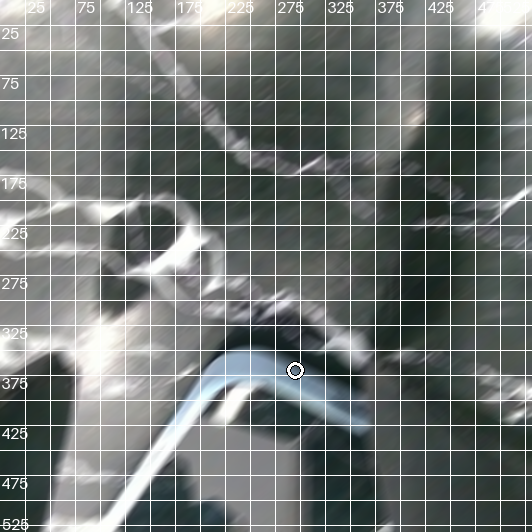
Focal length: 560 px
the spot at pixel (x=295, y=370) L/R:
Right
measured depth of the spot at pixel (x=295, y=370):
15 centimetres
